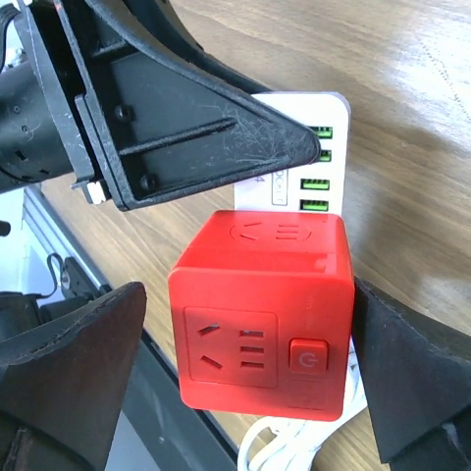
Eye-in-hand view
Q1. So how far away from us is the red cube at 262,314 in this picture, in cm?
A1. 12.1 cm

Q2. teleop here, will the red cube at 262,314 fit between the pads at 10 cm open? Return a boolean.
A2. true

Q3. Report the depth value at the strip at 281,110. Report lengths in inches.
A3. 6.3 in

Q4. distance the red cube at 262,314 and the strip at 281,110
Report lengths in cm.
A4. 8.6 cm

